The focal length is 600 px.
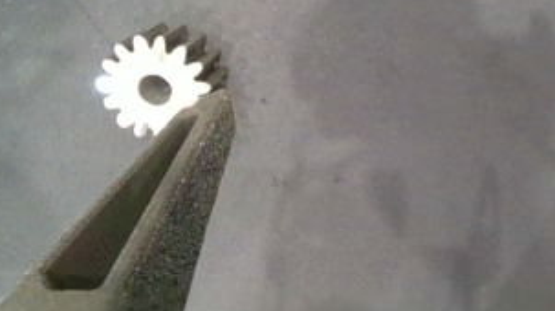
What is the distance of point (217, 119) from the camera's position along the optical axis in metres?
0.12

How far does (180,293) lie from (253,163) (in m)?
0.23

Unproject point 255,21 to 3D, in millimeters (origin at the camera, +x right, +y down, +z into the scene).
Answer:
(-10, -66, 297)

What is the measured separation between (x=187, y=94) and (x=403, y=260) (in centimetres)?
15.1

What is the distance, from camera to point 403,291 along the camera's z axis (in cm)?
34.5

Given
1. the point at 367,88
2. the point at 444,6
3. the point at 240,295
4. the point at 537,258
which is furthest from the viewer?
the point at 240,295

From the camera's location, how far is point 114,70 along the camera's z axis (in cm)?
28.7

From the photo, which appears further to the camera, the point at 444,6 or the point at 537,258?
the point at 537,258

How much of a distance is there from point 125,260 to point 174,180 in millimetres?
20

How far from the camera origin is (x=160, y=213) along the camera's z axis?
95 millimetres

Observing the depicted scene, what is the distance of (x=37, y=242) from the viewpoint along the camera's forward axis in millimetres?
373

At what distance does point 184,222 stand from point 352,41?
0.673 feet

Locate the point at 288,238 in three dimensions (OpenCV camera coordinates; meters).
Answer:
(0.007, 0.047, 0.344)

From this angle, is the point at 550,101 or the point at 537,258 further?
the point at 537,258

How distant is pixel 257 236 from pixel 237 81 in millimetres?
91

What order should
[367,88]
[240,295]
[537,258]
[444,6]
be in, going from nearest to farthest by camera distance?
[444,6] < [367,88] < [537,258] < [240,295]

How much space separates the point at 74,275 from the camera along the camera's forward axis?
8.9 centimetres

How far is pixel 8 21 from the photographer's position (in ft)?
1.06

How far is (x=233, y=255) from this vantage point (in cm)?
35.5

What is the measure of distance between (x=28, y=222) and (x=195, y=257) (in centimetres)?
28.4

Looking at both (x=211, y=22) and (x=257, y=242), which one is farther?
(x=257, y=242)

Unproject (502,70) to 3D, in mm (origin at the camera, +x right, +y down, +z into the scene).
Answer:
(112, -43, 282)

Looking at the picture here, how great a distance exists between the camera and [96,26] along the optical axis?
0.31m
